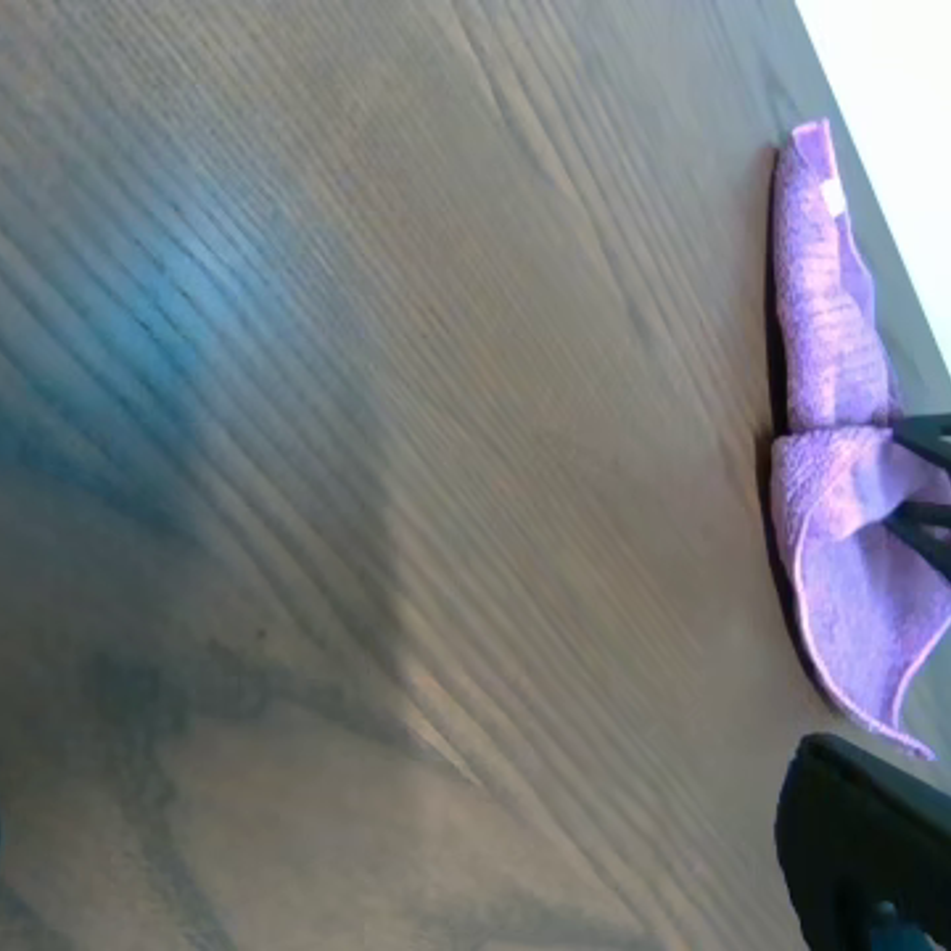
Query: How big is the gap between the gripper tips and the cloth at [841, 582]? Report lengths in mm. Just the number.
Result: 389
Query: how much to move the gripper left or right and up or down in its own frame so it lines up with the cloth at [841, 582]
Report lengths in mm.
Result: right by 226, then down by 153
